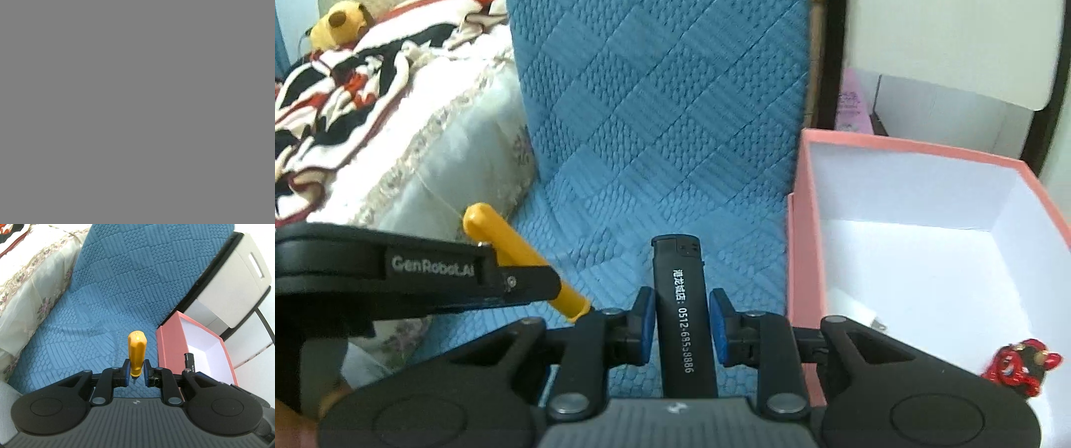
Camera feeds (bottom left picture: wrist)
Euclidean the blue quilted cover @ (120, 284)–the white cabinet @ (240, 280): 0.44 m.
the yellow screwdriver @ (136, 351) or the white cabinet @ (240, 280) in front: The yellow screwdriver.
the spot at (150, 279) minus the spot at (130, 238) depth: 0.09 m.
which farther the blue quilted cover @ (120, 284) vs the spot at (84, 256): The blue quilted cover @ (120, 284).
distance from camera to the pink box @ (169, 342): 0.39 m.
the spot at (110, 391) camera depth: 0.07 m.
the spot at (130, 238) / the yellow screwdriver @ (136, 351) distance: 0.31 m.
camera range to the spot at (96, 291): 0.39 m.
